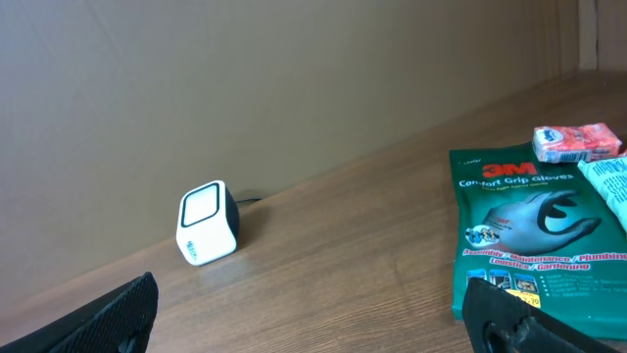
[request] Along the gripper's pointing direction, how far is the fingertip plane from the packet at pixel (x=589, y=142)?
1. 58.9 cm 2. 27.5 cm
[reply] 2
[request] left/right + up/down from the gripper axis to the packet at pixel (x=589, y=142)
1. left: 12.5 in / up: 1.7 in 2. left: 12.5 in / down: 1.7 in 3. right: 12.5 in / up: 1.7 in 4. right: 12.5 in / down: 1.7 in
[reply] 4
